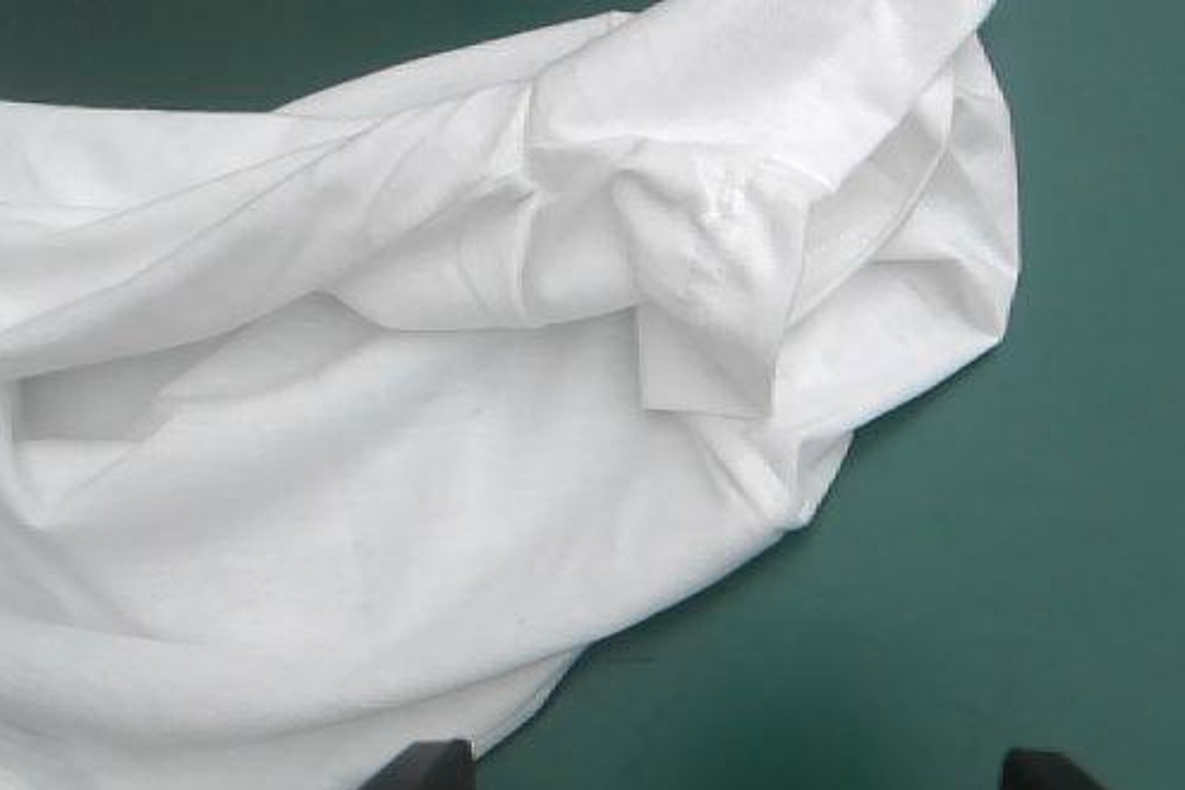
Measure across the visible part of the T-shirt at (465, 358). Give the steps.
Actual size ≈ 16.4 cm
Edges: (425, 61), (516, 725)
Apparent size = √((516 − 425)² + (725 − 61)²) = 670 px
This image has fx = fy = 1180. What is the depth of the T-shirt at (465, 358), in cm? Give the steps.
Depth = focal length × actual size / apparent size = 1180 × 16.4 / 670 = 28.9 cm
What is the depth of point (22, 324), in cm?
27.3
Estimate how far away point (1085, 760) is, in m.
0.281
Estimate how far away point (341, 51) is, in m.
0.321
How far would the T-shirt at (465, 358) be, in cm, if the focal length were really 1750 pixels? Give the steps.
Depth = focal length × actual size / apparent size = 1750 × 16.4 / 670 = 42.8 cm
